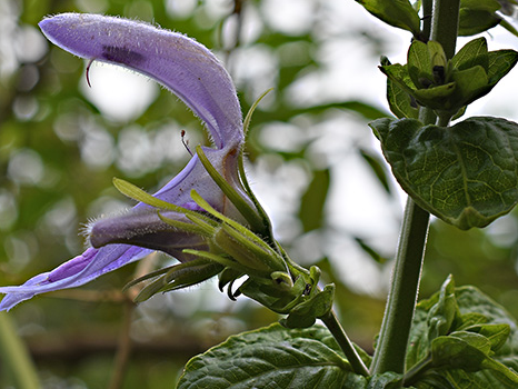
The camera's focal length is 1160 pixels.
Camera distance of the green stem located at (401,291)? In inches, please.
6.4

I'd like the distance from the camera to the large green leaf located at (268,388). In inches, please.
6.3

